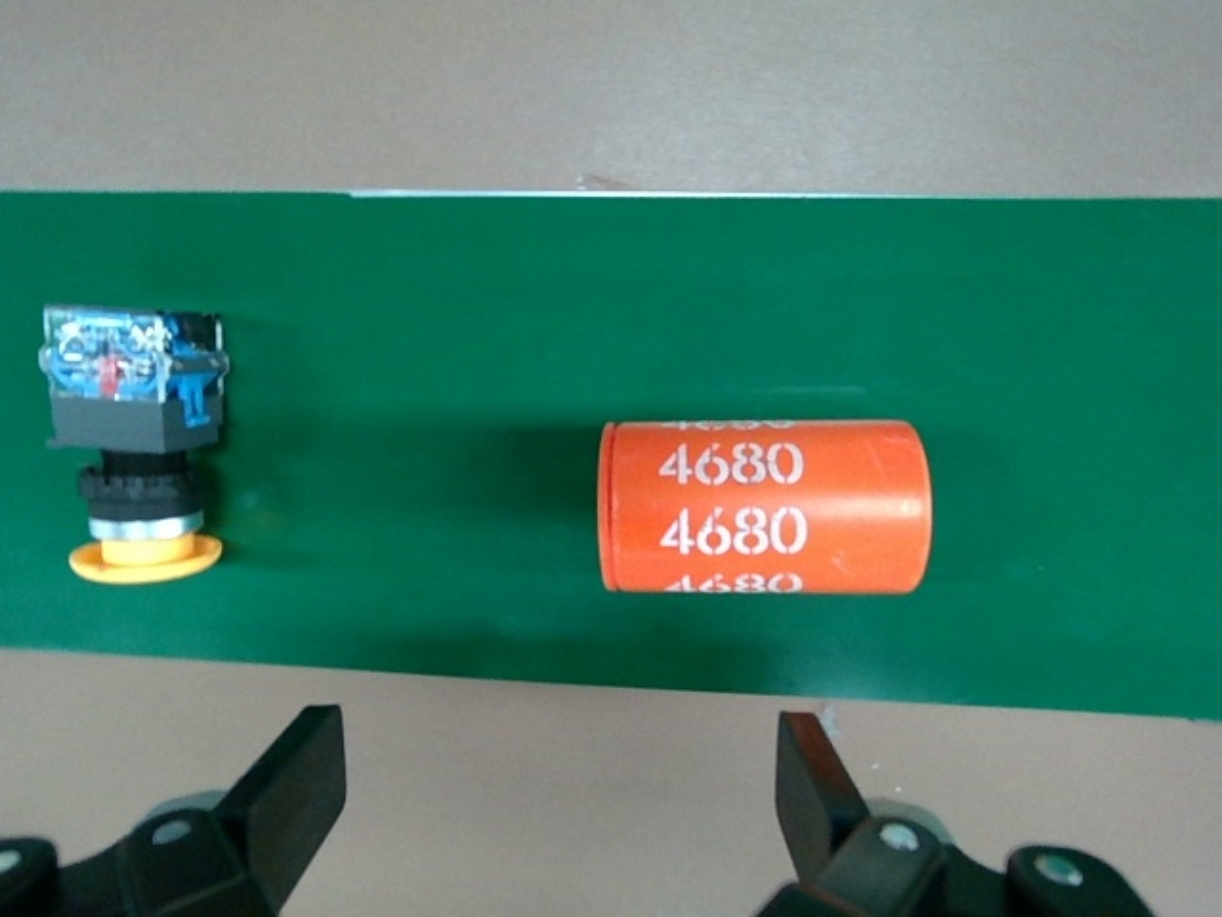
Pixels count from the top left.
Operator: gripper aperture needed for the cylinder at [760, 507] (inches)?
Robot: 1.7 in.
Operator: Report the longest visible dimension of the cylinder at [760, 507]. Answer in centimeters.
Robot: 8.0 cm.
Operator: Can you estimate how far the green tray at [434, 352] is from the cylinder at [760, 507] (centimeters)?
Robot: 10.6 cm.
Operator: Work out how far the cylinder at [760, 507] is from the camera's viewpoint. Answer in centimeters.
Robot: 17.5 cm.
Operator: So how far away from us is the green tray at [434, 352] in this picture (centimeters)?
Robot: 21.6 cm.
